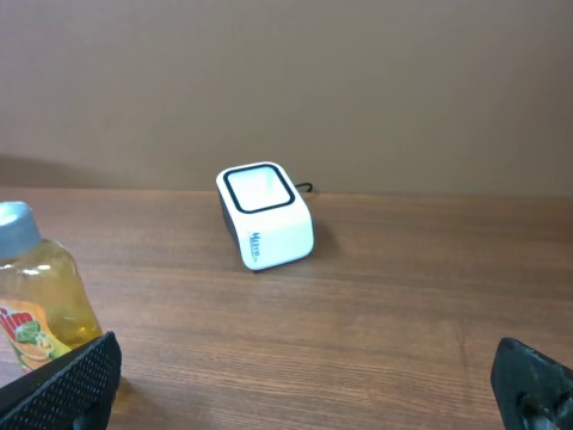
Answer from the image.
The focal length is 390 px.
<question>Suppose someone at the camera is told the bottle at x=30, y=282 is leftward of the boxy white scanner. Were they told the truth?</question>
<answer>yes</answer>
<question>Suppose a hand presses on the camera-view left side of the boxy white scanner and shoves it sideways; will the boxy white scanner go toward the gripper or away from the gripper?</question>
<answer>toward the gripper</answer>
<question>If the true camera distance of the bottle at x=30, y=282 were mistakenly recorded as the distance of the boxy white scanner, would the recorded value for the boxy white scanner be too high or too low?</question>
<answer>too low</answer>
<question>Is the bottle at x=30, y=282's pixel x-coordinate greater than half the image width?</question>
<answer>no</answer>
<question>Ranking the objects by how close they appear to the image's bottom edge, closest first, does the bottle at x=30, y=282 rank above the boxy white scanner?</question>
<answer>yes</answer>
